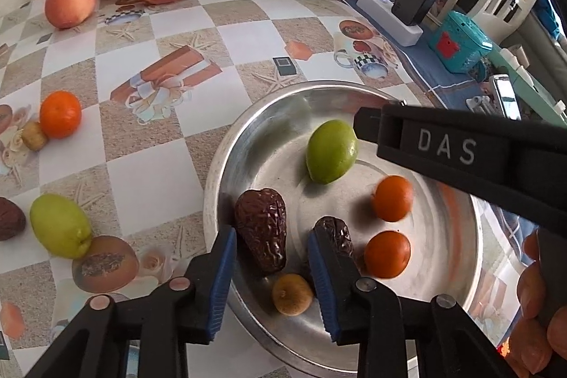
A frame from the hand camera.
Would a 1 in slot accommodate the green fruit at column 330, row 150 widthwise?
No.
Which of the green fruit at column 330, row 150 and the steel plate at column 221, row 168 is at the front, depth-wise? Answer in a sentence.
Depth-wise, of the green fruit at column 330, row 150 and the steel plate at column 221, row 168, the nearer is the steel plate.
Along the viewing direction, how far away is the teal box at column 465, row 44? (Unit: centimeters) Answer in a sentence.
The teal box at column 465, row 44 sits 30 cm from the camera.
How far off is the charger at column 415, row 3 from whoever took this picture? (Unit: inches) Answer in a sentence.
Along the camera's viewing axis, the charger at column 415, row 3 is 12 in out.
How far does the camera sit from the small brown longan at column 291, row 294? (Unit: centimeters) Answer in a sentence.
The camera sees the small brown longan at column 291, row 294 at a depth of 14 cm.
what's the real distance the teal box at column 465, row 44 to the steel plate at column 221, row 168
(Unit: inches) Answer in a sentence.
Going straight from the teal box at column 465, row 44 to the steel plate at column 221, row 168 covers 16 in.
